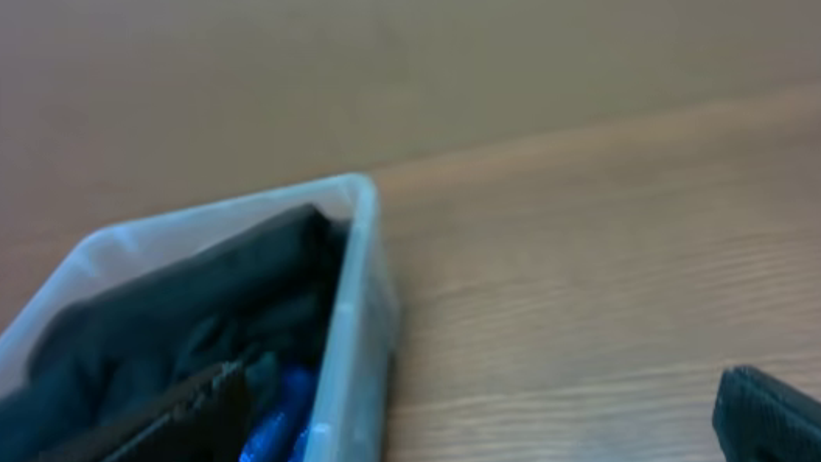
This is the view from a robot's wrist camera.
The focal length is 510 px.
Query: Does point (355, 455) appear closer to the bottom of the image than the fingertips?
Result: yes
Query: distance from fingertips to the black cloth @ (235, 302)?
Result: 30.2 cm
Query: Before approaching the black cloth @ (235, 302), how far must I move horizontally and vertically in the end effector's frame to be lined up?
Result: left 17.0 cm, down 13.2 cm
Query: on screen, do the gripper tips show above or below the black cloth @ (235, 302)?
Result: below
